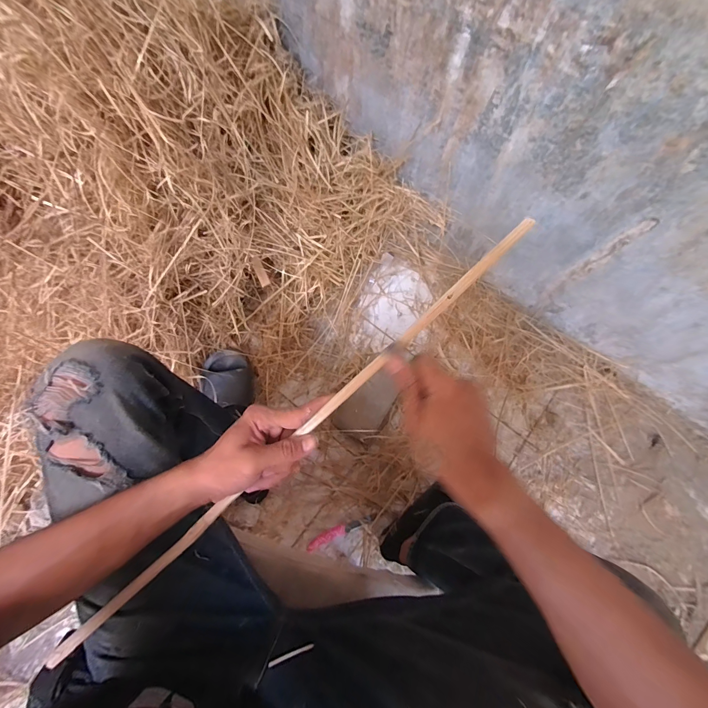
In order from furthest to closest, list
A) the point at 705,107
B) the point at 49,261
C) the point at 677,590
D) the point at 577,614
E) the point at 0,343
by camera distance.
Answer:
the point at 677,590 → the point at 0,343 → the point at 49,261 → the point at 705,107 → the point at 577,614

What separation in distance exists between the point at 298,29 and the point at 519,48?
481mm

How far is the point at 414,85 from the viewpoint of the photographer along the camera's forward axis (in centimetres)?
65.6

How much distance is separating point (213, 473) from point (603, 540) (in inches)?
35.87

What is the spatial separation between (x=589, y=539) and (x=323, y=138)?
1.110 metres

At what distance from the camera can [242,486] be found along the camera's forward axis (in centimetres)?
32.3

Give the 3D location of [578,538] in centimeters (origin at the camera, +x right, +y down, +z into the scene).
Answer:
(52.4, 43.0, 78.7)

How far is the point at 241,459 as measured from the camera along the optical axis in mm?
314

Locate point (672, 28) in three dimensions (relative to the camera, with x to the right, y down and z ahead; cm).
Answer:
(37.7, -38.5, 39.9)

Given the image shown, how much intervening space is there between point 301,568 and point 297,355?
482 mm

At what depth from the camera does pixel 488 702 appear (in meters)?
0.321

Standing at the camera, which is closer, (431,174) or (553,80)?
(553,80)

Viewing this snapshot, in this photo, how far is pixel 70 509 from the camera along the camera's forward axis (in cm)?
34.9

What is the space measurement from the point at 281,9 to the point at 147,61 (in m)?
0.354

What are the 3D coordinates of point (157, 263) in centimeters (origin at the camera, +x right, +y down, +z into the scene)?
(-38.8, -17.8, 66.6)

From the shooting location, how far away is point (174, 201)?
64.0 centimetres

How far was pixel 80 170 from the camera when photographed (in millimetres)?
546

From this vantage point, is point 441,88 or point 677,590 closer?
point 441,88

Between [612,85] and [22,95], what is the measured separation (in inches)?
32.55

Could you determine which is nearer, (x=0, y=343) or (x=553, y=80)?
(x=553, y=80)

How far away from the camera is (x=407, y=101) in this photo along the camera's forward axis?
691mm

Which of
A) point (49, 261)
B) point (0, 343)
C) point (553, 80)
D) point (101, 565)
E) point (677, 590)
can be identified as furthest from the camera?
point (677, 590)

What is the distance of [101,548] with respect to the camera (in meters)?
0.318
